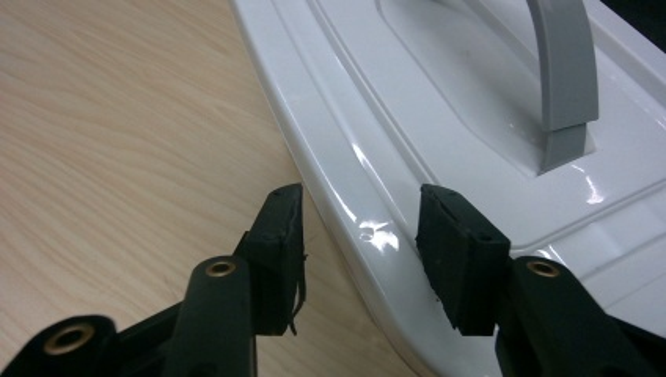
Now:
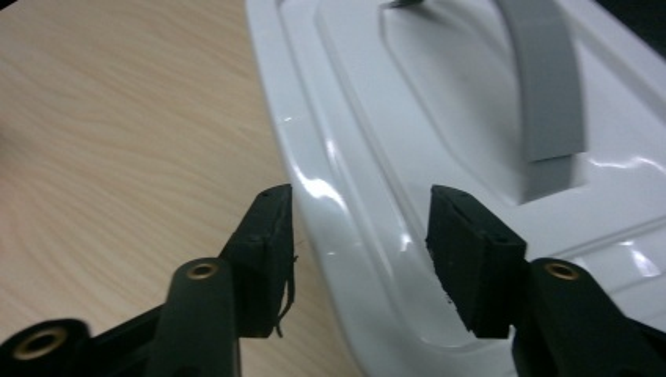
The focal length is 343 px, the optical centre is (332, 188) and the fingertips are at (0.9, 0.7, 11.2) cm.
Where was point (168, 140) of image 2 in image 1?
[138, 114]
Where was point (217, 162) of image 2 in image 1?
[191, 140]
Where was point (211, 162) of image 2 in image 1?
[184, 140]
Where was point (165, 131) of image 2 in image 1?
[135, 104]
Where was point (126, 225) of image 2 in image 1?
[88, 203]
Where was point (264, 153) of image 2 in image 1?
[242, 133]
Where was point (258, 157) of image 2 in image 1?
[236, 138]
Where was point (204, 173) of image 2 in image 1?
[177, 151]
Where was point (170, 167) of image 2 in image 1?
[139, 143]
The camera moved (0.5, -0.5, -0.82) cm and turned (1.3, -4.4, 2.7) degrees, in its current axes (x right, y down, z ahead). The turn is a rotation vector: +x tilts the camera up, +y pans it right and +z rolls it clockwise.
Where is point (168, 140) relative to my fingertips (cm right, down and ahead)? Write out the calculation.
In image 1: (138, 114)
Lens distortion: small
Without the rotation = (138, 114) rotated by (-1.3, 4.4, -2.7) degrees = (169, 133)
Shift in y = 133 − 140 = -7 px, too small to triangulate
Depth ≈ 30.8 cm
Right of the camera = (x − centre x) × depth / focal length = (168 − 332) × 30.8 / 343 = -14.7 cm
Down from the camera = (y − centre y) × depth / focal length = (140 − 188) × 30.8 / 343 = -4.3 cm
From the fingertips = (right, down, depth) − fingertips = (-14.7, -4.3, 30.8) − (0.9, 0.7, 11.2) = (-15.6, -5.0, 19.6) cm
Between the fingers? no
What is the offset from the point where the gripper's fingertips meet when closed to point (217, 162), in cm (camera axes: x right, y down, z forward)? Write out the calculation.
In image 1: (191, 140)
Lens distortion: small
Without the rotation = (191, 140) rotated by (-1.3, 4.4, -2.7) degrees = (219, 155)
Shift in y = 155 − 162 = -7 px, too small to triangulate
Depth ≈ 29.4 cm
Right of the camera = (x − centre x) × depth / focal length = (217 − 332) × 29.4 / 343 = -9.9 cm
Down from the camera = (y − centre y) × depth / focal length = (162 − 188) × 29.4 / 343 = -2.2 cm
From the fingertips = (right, down, depth) − fingertips = (-9.9, -2.2, 29.4) − (0.9, 0.7, 11.2) = (-10.8, -2.9, 18.2) cm
Between the fingers? no
